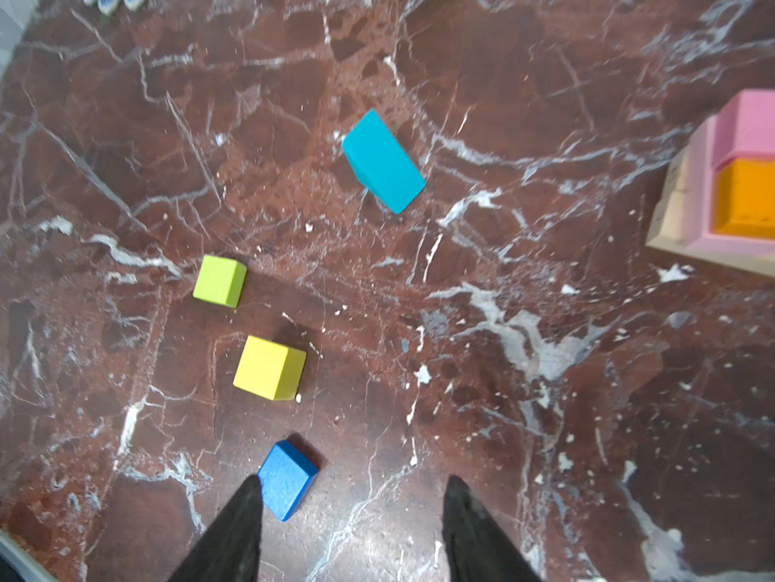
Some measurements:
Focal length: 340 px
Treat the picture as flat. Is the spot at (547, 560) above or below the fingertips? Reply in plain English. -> The spot at (547, 560) appears below the fingertips in the picture.
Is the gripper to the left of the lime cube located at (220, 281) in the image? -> No
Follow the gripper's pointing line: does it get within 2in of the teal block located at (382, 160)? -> No
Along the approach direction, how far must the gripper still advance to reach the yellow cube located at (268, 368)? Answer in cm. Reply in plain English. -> Measured along the approach axis, the fingertips are short of the yellow cube located at (268, 368) by 10.3cm.
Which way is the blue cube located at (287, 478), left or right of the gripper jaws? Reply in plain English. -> In this image, the blue cube located at (287, 478) sits on the gripper's left.
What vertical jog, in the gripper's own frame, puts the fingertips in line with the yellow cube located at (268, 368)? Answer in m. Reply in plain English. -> For the arm to point straight at the yellow cube located at (268, 368), its up/down shift in the tool frame is 0.039m down.
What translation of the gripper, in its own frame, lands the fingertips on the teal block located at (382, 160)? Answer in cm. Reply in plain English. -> The hand-frame displacement from the fingertips to the teal block located at (382, 160) is 2.4cm to the right, 6.5cm up and 17.2cm forward.
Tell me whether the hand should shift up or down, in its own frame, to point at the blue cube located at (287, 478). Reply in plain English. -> In the gripper's frame, the vertical direction toward the blue cube located at (287, 478) is down.
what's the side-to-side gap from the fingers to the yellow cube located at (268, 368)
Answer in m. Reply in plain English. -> The off-center distance of the yellow cube located at (268, 368) from the gripper centerline is 0.047m to the left.
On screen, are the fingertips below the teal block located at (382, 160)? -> Yes.
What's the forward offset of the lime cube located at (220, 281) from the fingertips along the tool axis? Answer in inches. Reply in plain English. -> Along the tool axis, the lime cube located at (220, 281) sits beyond the tool tip by 6.4in.
